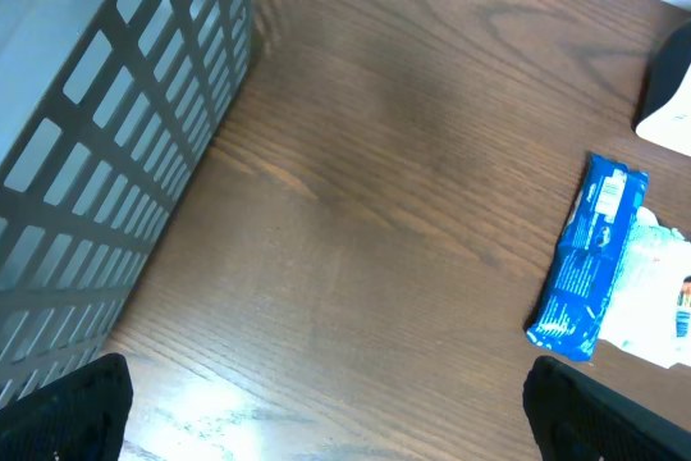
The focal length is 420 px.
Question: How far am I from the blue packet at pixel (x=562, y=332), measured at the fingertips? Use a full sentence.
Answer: Measured from the fingertips, the blue packet at pixel (x=562, y=332) is 0.345m away.

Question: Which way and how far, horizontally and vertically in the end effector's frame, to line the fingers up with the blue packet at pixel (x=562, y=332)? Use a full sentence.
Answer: To center the blue packet at pixel (x=562, y=332) on the tool axis, the gripper moves 0.209m right and 0.167m down.

